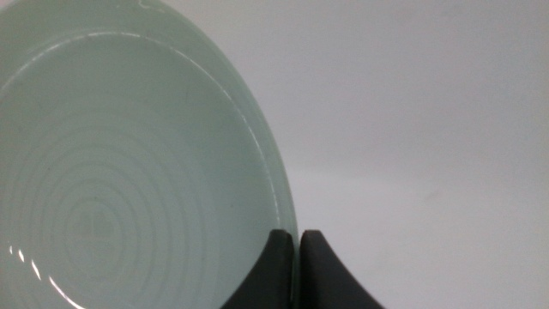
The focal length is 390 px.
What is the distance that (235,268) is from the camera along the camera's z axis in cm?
15.2

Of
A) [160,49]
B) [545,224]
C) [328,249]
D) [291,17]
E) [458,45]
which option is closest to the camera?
[328,249]

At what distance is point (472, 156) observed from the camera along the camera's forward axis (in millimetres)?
254

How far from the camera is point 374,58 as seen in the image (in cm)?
27.3

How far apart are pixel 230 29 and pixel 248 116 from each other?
69 mm

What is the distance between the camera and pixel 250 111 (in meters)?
0.29

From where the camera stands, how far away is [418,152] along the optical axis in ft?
0.86

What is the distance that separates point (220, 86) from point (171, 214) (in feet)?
0.52

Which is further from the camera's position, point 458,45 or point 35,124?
point 458,45

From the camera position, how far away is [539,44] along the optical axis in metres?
0.25

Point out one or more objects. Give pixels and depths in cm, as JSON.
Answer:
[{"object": "mint bowl", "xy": [129, 172], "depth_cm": 15.9}]

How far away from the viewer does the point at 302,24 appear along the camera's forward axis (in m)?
0.29

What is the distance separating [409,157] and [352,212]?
0.176 feet

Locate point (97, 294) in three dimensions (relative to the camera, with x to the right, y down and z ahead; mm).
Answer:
(-71, 58, 162)

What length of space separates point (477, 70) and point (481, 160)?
0.197 feet

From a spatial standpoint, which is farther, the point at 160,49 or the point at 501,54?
the point at 501,54

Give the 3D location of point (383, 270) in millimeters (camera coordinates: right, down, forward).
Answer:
(76, 76, 259)

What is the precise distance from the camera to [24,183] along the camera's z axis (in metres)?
0.17
